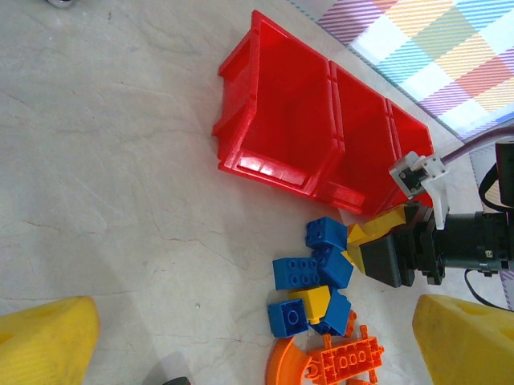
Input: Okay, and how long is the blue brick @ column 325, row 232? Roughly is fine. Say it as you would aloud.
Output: forty-nine millimetres
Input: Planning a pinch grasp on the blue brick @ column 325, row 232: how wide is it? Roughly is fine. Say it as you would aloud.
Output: thirty-four millimetres
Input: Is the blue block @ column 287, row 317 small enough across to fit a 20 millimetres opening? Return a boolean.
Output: false
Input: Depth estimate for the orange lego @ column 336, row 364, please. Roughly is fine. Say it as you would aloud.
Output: three hundred twenty-seven millimetres
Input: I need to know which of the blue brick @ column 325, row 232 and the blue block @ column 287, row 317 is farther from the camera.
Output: the blue brick
